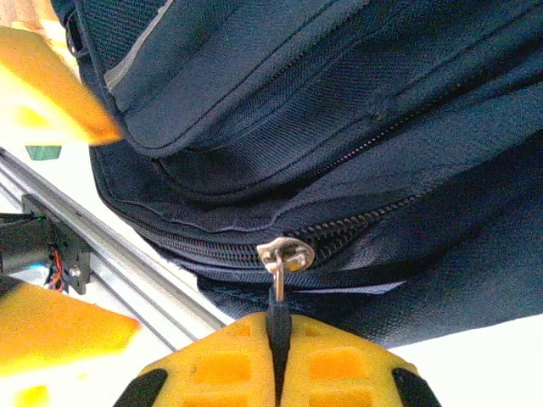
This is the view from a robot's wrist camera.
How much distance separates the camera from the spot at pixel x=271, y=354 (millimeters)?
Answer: 71 mm
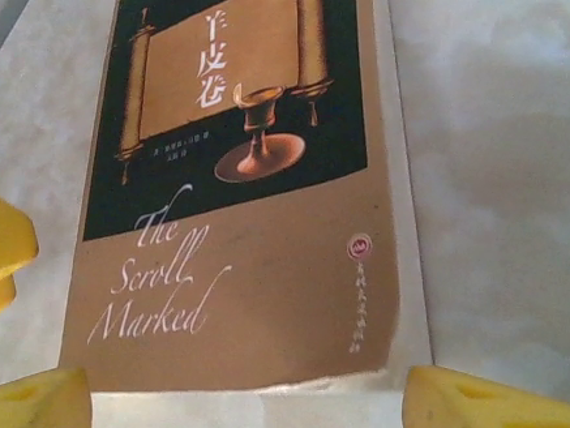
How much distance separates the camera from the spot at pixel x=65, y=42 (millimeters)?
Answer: 312 mm
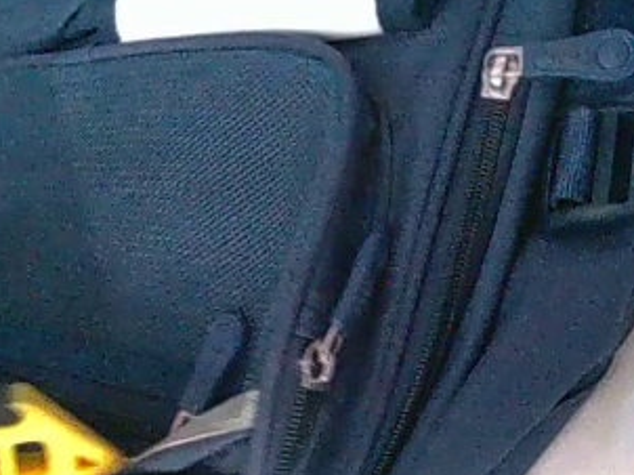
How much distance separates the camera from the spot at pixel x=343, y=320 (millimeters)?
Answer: 212 mm
